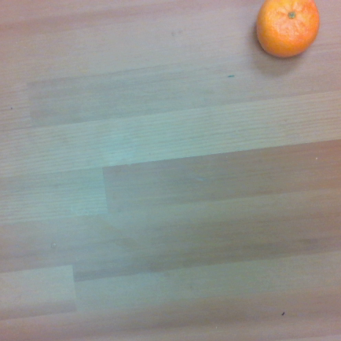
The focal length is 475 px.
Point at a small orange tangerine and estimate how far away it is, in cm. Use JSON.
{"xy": [287, 26], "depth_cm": 43.2}
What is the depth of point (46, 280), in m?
0.473
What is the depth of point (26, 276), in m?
0.474
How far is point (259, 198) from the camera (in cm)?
46.9
